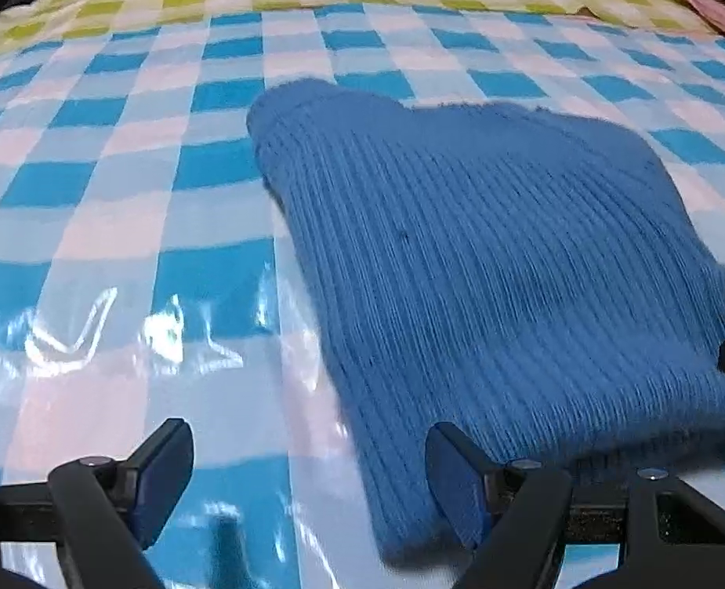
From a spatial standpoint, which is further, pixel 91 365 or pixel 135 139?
pixel 135 139

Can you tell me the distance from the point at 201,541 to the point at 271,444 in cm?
4.3

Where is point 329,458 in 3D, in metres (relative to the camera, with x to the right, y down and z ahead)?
(-0.011, 0.057, 0.195)

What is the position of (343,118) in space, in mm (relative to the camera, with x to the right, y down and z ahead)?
(-8, -81, 258)

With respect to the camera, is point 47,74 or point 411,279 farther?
point 47,74

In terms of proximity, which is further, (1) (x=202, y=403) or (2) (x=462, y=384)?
(1) (x=202, y=403)

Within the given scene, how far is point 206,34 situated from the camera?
0.507m

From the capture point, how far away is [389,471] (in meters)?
0.168

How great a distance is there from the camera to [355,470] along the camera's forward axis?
19.3 cm

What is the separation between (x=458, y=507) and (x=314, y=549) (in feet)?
0.260

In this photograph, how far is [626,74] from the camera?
48.9 cm

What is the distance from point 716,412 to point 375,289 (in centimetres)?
12.4

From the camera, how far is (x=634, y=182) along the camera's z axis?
0.766ft

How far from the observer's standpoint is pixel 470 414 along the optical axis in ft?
0.545

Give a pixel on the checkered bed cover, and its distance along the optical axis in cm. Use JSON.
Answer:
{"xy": [115, 239], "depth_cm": 26.4}

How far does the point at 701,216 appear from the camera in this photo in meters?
0.300

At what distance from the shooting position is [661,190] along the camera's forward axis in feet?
0.768

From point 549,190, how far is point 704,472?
0.126m
